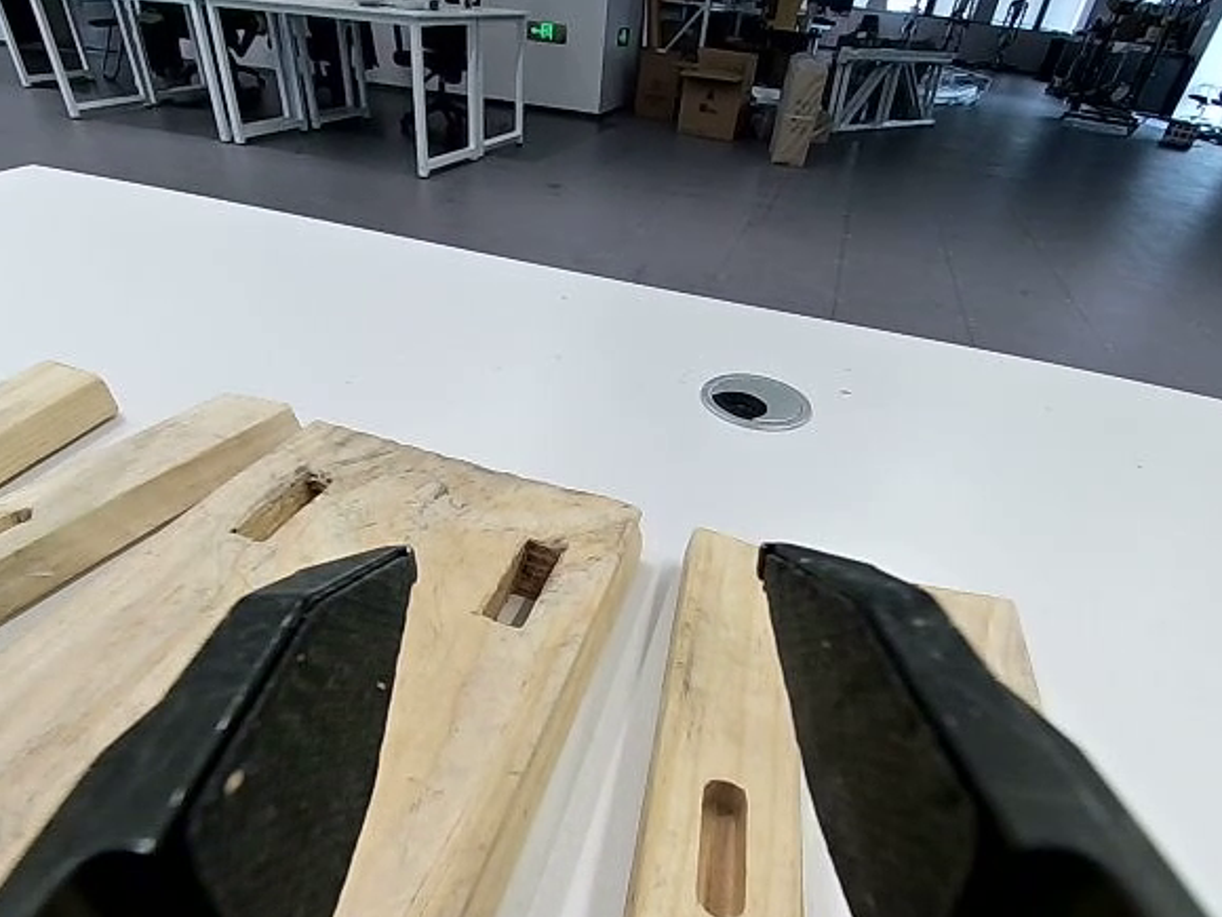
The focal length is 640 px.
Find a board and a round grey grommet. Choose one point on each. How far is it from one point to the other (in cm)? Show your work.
Board: pixel (20, 547), depth: about 19.6 cm
Round grey grommet: pixel (755, 401), depth: about 34.7 cm
Gap in the image plane: about 27.4 cm
Depth gap = 34.7 - 19.6 = 15.1 cm
Total distance = sqrt(gap in the image plane^2 + depth gap^2) = sqrt(27.4^2 + 15.1^2) = 31.3 cm
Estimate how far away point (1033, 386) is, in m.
0.381
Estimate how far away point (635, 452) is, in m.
0.306
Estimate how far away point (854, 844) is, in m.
0.071
